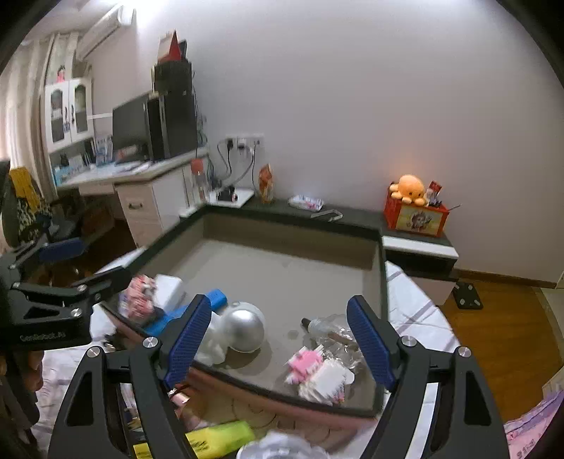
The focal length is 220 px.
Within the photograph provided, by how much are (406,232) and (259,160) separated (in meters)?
0.914

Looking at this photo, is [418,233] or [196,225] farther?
[418,233]

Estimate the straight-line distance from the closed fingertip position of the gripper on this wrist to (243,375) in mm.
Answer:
96

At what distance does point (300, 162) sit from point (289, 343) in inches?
44.32

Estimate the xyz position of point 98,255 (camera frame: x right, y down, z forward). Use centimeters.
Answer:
(-166.2, 12.6, 150.7)

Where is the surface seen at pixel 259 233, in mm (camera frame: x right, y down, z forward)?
(-28, -13, 332)

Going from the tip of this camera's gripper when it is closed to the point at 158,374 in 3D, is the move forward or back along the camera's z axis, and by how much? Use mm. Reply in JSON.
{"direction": "back", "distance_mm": 72}

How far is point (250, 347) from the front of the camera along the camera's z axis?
0.168 metres

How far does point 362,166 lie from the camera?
42.69 inches

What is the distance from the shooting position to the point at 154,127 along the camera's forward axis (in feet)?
2.937

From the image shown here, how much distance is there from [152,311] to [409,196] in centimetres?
108.2

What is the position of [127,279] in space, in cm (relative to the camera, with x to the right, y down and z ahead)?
(-11.2, 2.7, 13.2)

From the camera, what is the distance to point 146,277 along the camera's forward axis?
0.212 meters

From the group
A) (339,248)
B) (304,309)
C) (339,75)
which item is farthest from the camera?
(339,75)

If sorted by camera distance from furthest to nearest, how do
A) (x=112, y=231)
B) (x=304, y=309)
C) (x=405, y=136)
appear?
1. (x=112, y=231)
2. (x=405, y=136)
3. (x=304, y=309)

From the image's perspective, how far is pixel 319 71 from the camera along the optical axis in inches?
33.87

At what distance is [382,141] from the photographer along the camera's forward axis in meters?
0.978

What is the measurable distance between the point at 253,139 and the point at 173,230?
1049mm

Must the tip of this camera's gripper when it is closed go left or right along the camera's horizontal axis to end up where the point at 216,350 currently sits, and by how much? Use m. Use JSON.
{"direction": "left", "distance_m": 0.051}

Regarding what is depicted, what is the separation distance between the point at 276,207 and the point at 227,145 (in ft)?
1.630

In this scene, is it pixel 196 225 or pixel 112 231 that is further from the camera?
pixel 112 231

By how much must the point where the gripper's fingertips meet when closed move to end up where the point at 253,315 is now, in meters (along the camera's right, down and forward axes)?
(-0.021, 0.024, 0.044)

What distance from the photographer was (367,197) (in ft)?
3.845

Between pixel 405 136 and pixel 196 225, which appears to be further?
pixel 405 136

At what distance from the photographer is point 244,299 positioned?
247mm

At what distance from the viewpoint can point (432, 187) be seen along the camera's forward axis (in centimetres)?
98.5

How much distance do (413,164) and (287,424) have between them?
1275mm
